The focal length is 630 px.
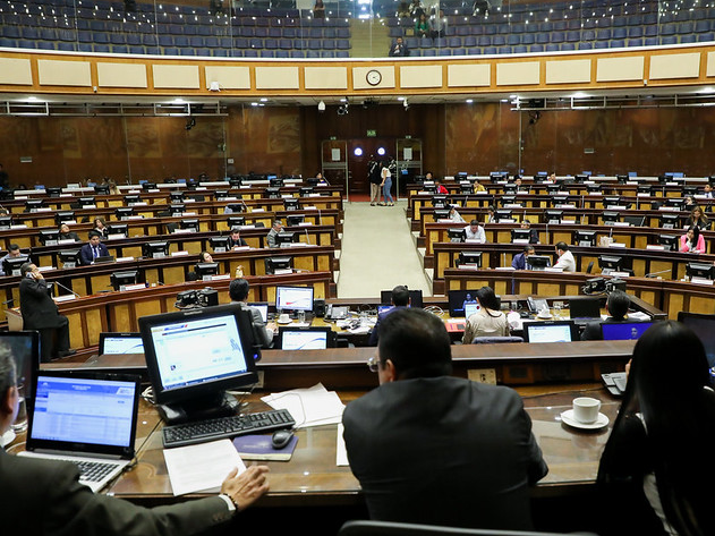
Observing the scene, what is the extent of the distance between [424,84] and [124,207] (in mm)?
7989

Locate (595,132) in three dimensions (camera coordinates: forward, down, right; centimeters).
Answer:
(1921, -421, 736)

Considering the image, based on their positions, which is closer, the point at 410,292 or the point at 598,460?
the point at 598,460

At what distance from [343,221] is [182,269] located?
650cm

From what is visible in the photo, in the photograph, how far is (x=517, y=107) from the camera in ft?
59.9

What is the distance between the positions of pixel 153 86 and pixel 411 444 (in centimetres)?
1526

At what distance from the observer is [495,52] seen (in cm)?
1574

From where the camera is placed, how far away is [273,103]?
19136mm

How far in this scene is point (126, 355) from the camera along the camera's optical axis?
9.75ft

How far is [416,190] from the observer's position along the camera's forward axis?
15.7 meters

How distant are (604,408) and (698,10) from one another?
15.2 meters

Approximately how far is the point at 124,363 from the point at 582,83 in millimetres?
14846

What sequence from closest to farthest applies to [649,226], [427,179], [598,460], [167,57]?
[598,460], [649,226], [167,57], [427,179]

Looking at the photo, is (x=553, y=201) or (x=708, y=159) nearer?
(x=553, y=201)

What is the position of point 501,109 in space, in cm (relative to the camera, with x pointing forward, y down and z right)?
(1957, -497, 451)

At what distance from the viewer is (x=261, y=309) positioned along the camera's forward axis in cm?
587

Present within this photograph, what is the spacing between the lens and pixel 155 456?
2.19 metres

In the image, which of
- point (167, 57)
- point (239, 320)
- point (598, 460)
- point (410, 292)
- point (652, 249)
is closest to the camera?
point (598, 460)

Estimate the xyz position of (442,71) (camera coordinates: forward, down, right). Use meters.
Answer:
(15.86, -4.96, 2.16)

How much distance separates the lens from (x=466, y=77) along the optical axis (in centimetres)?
1581

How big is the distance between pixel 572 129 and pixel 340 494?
63.6 ft

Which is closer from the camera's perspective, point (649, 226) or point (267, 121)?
point (649, 226)

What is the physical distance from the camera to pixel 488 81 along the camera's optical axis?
15695 millimetres
